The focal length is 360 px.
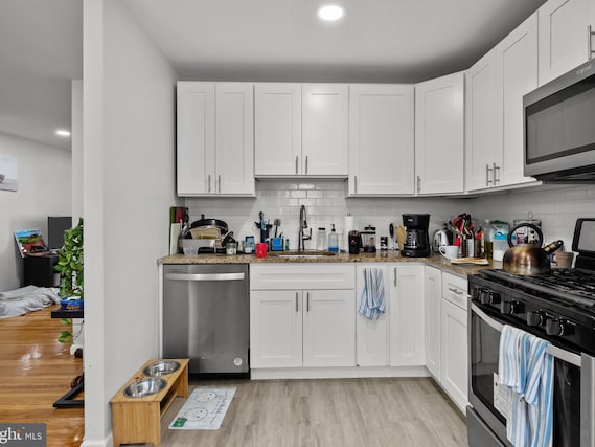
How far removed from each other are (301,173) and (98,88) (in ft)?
5.20

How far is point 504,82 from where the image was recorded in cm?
218

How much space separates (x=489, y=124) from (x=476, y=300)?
1257mm

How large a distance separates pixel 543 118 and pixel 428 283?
1.36m

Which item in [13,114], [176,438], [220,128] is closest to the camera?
[176,438]

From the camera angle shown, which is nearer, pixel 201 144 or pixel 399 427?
pixel 399 427

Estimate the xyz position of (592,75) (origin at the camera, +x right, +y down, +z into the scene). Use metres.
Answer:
(1.15, -0.58, 1.36)

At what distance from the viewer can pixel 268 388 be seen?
8.65 ft

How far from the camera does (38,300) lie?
508 centimetres

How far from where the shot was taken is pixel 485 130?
2.40 metres

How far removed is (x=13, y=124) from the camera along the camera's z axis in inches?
197

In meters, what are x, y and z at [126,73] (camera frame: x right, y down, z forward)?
(-1.03, -0.90, 2.20)

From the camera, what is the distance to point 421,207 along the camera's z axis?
3.36 metres

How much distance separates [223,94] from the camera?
302 centimetres

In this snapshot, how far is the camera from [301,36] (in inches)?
100

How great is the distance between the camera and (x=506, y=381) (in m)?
1.36

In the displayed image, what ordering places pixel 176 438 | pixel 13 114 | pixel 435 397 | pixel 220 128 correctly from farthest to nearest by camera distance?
pixel 13 114 > pixel 220 128 > pixel 435 397 > pixel 176 438

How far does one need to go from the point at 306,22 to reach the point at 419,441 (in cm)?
264

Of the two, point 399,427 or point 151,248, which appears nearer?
point 399,427

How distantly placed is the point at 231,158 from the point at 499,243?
217cm

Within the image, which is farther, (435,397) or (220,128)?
(220,128)

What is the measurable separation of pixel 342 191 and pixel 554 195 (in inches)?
65.4

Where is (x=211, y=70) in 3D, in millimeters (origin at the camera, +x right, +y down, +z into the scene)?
(-744, -1332, 3150)
